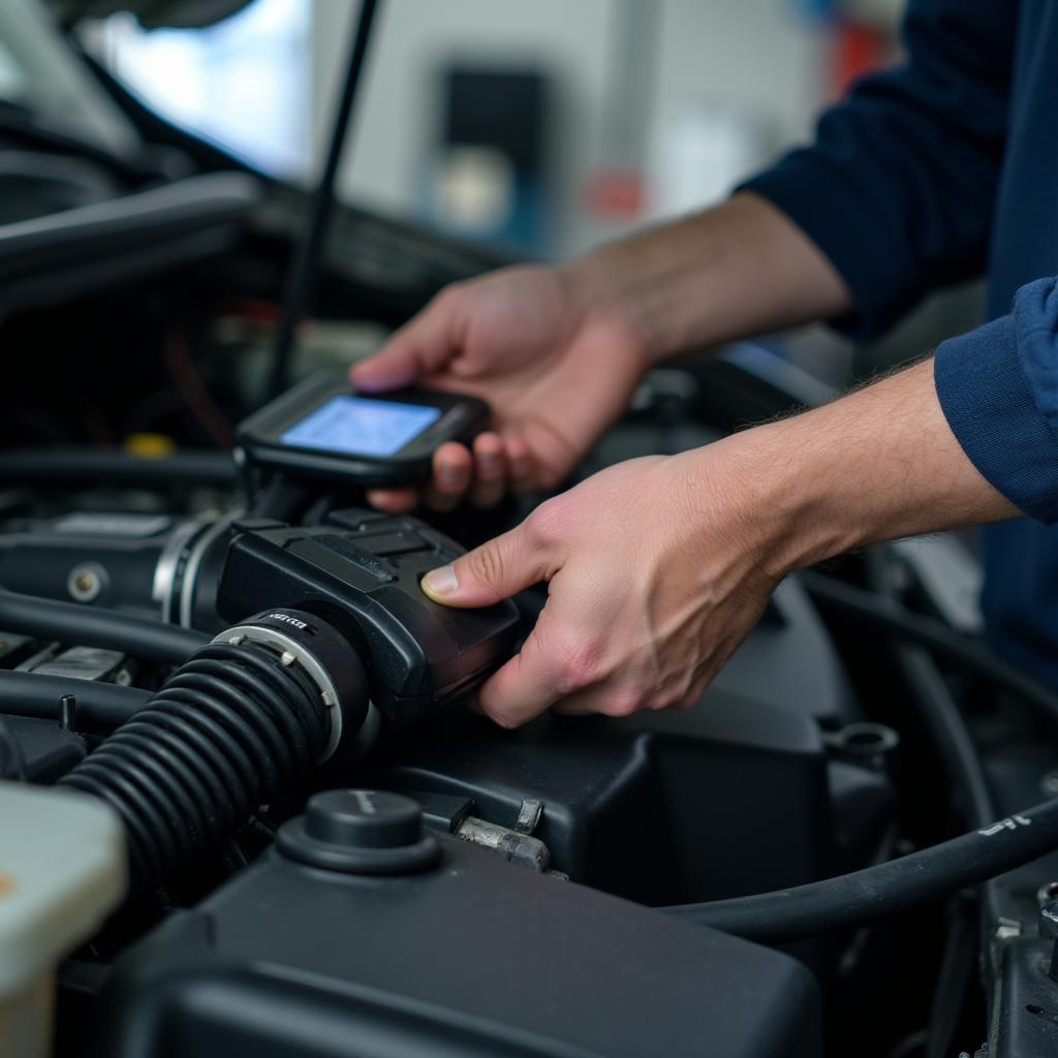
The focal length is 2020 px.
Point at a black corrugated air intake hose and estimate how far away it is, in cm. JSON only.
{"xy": [226, 738], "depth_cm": 91.7}
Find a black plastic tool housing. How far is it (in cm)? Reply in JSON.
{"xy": [372, 603], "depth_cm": 101.5}
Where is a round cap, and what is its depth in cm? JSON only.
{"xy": [359, 833], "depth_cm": 88.7}
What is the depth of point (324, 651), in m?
0.979
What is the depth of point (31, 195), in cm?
150.9
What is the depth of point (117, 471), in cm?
142.5
